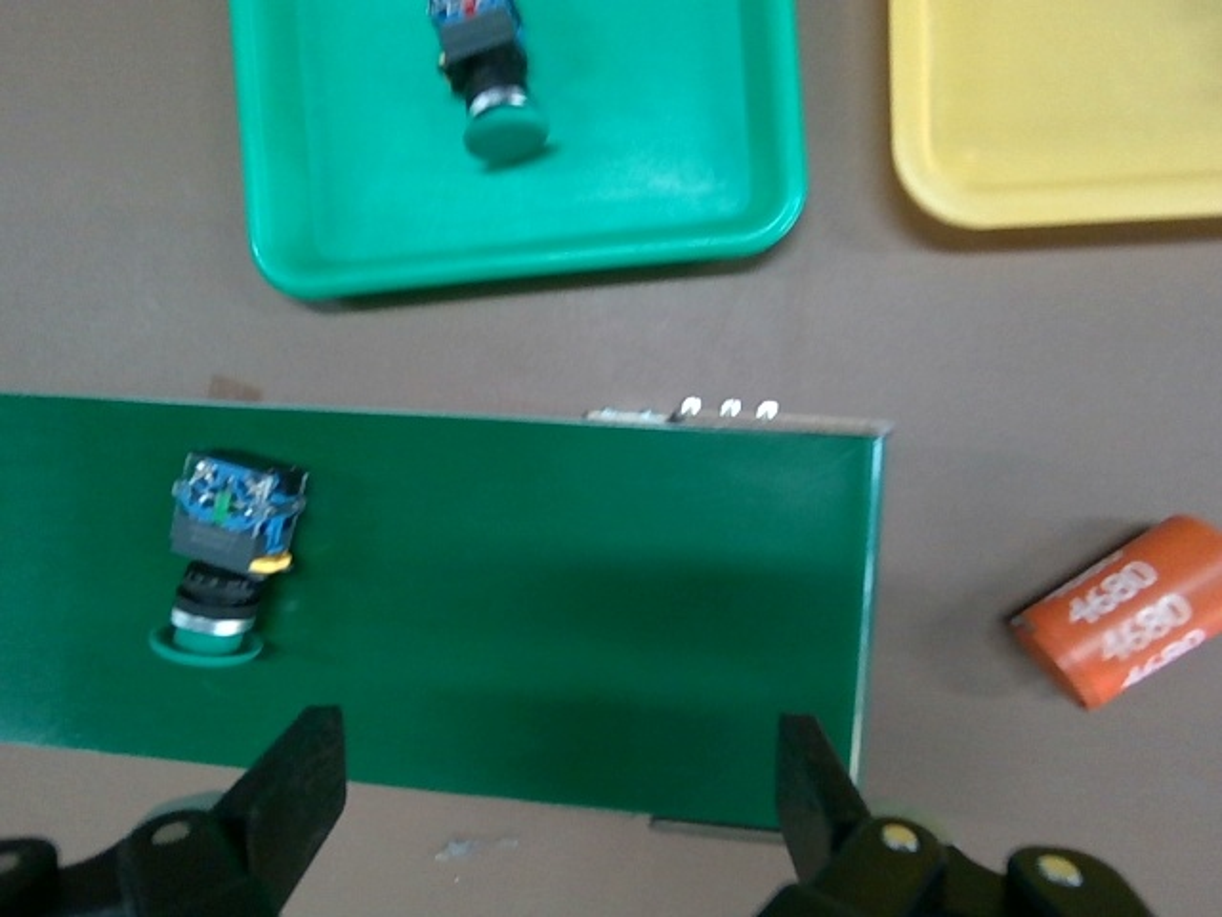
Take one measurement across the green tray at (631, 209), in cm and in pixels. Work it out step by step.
Real size ≈ 25.4 cm
Edge pixels: (241, 149), (804, 149)
Size in the image = 804 - 241 = 563 px
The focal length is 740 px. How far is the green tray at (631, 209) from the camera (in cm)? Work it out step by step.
Depth = focal length × real size / size in the image = 740 × 25.4 / 563 = 33.4 cm
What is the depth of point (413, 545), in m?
0.287
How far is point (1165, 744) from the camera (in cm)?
32.3
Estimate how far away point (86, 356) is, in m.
0.379
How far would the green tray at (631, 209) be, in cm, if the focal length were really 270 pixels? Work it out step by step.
Depth = focal length × real size / size in the image = 270 × 25.4 / 563 = 12.2 cm
